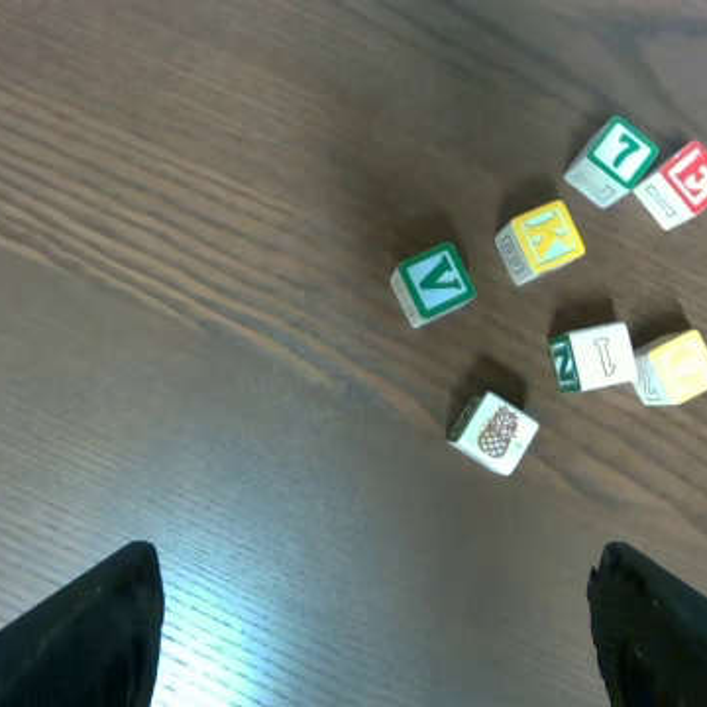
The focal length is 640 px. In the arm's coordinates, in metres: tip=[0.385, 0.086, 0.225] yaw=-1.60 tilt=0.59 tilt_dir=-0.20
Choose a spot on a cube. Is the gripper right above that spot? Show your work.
Cube: pixel (491, 435)
Where the gripper would land: (318, 475)
Offset right in the image ≈ 0.080 m
Offset up in the image ≈ 0.021 m
Image right, in the arm's axes = (cos(yaw), sin(yaw)) = (cos(-1.60), sin(-1.60)) = (-0.029, -1.000)
Image up, in the arm's axes = (-sin(yaw), cos(yaw)) = (1.000, -0.029)
Move = offset right · image right + offset up · image up = 0.080 · (-0.029, -1.000) + 0.021 · (1.000, -0.029) = (0.019, -0.081) m
Target = tip + move = (0.385, 0.086) + (0.019, -0.081) = (0.404, 0.005) m
Length of the move = √(0.019² + (-0.081)²) = 0.083 m
Lined up (within 0.02 m)? 0.083 ≥ 0.02, so no
